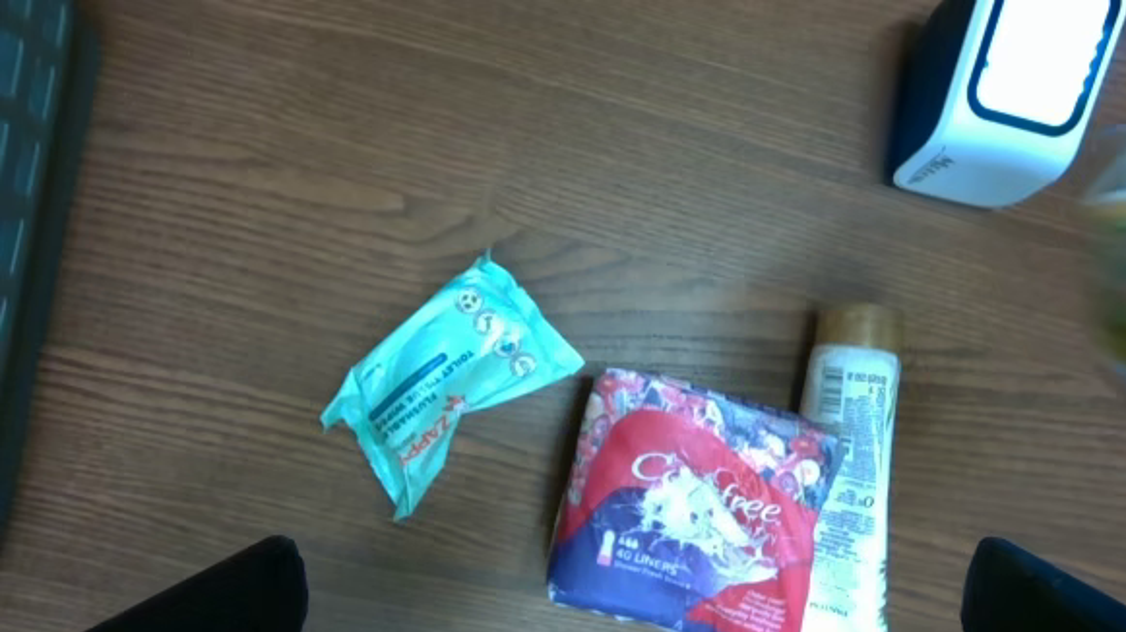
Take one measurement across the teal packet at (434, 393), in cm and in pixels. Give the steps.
True span ≈ 12.2 cm
Edge pixels: (364, 454), (536, 306)
Span in the image = √((536 − 364)² + (454 − 306)²) = 227 px
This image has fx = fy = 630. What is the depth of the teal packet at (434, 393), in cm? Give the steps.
Distance from the camera = focal length × true span ÷ span in the image = 630 × 12.2 ÷ 227 = 33.9 cm
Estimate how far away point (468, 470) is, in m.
0.350
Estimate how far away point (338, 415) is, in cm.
33.9
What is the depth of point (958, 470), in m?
0.398
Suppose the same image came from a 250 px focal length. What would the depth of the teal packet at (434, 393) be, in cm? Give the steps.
Distance from the camera = focal length × true span ÷ span in the image = 250 × 12.2 ÷ 227 = 13.4 cm
